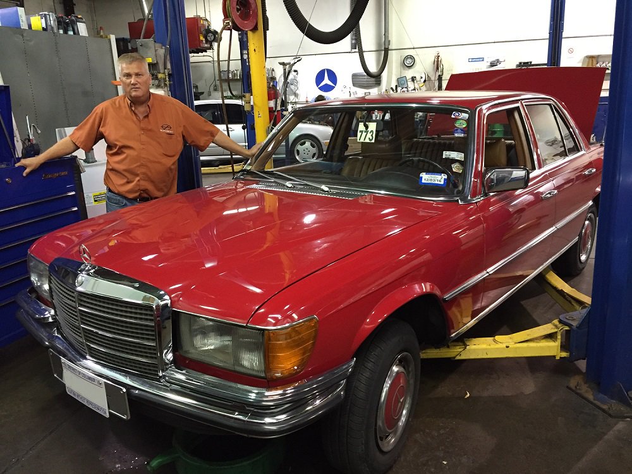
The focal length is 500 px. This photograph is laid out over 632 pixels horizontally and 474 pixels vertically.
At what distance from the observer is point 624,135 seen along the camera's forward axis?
7.31 ft

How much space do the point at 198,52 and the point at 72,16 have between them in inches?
251

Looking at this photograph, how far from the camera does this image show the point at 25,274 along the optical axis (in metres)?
3.15

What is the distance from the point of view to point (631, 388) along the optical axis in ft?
8.34

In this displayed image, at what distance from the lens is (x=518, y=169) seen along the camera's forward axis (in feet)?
8.13

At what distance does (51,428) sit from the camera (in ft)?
8.25

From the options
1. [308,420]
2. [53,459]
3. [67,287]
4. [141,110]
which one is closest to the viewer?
[308,420]

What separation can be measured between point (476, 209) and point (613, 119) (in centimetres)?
73

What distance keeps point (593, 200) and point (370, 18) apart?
36.7 ft

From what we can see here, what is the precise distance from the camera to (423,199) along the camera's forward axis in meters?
2.47

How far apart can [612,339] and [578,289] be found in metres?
1.71

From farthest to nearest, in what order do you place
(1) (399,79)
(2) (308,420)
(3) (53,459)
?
1. (1) (399,79)
2. (3) (53,459)
3. (2) (308,420)

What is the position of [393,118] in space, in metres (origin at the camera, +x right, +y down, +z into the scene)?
(0.45, -0.69, 2.89)

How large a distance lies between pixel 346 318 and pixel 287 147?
2.09 metres

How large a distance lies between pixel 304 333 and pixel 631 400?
1949 millimetres

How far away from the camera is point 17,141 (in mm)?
3281

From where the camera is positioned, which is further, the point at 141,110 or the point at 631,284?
the point at 141,110

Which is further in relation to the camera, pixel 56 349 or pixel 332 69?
pixel 332 69

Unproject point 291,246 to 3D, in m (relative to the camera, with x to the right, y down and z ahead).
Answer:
(-0.10, 0.04, 1.95)

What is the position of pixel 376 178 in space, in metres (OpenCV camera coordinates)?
(0.33, -0.32, 2.70)

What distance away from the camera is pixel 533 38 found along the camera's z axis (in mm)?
12289

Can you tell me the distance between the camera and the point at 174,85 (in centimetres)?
455

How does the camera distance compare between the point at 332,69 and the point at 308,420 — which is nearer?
the point at 308,420
